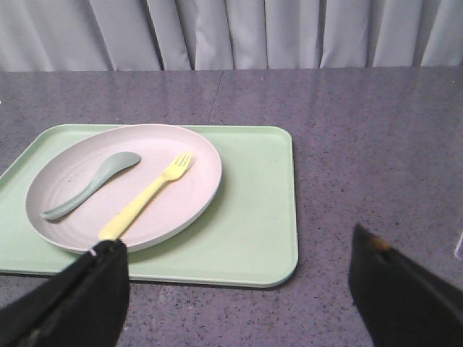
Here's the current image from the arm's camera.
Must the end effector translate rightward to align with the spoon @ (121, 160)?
No.
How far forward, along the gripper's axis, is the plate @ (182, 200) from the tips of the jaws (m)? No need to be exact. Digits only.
0.28
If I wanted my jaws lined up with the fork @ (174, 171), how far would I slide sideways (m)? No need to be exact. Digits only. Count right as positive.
-0.08
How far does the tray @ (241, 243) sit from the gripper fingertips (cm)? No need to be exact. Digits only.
26
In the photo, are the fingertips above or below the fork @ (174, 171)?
Below.
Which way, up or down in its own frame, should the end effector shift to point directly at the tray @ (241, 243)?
down
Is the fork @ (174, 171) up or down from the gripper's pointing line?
down
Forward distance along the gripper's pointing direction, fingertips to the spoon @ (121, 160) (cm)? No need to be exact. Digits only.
35
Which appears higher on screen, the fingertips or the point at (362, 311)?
The fingertips.
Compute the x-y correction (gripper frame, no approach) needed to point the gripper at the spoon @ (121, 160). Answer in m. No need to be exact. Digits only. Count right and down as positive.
-0.15, 0.09
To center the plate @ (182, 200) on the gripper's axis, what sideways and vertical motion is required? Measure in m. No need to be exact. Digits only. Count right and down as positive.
-0.06, 0.12
